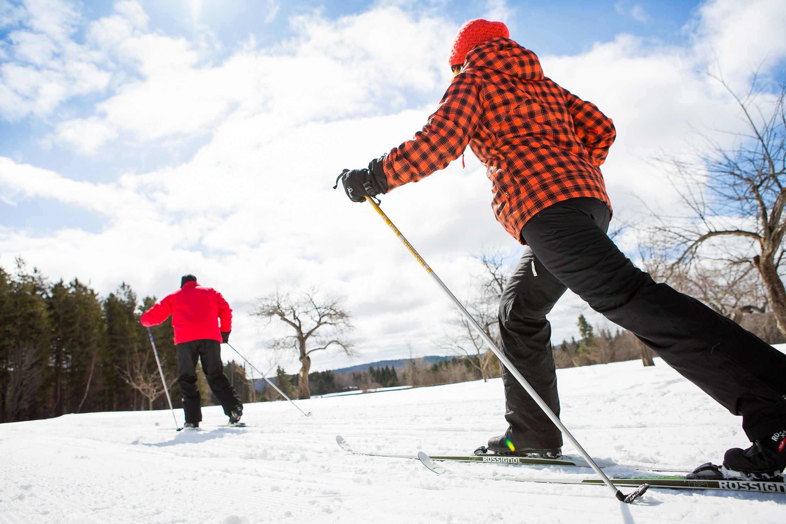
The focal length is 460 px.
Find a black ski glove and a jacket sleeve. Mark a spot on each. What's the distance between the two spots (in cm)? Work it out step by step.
Black ski glove: pixel (365, 181), depth ≈ 159.5 cm
Jacket sleeve: pixel (438, 134), depth ≈ 148.6 cm
Difference in the image plane ≈ 27.6 cm
Depth difference = 159.5 - 148.6 = 10.9 cm
Total distance = √(difference in the image plane² + depth difference²) = √(27.6² + 10.9²) = 29.7 cm
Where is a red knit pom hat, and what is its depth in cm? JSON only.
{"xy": [475, 37], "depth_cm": 167.5}
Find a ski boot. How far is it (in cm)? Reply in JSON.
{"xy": [516, 451], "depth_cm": 166.3}
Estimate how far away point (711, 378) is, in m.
1.151
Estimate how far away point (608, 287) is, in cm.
126.1
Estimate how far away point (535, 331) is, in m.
1.707
